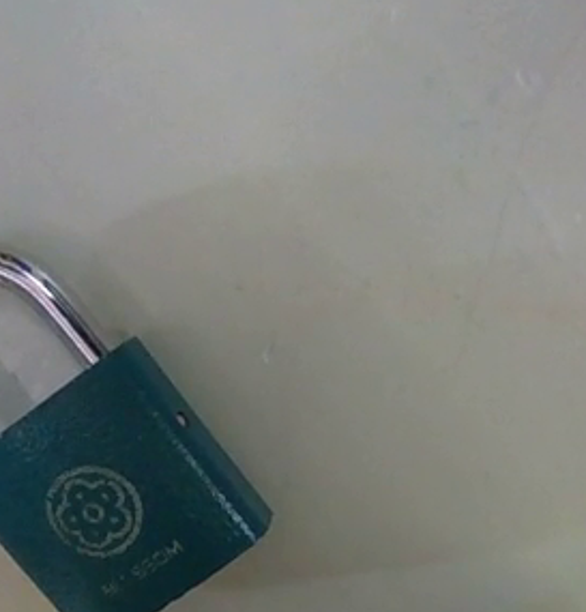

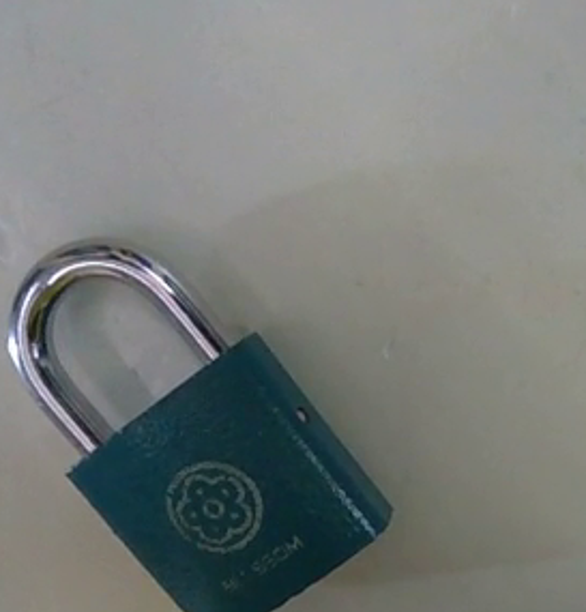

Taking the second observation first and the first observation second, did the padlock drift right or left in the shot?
Left

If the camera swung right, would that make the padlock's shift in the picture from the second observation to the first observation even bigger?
Yes

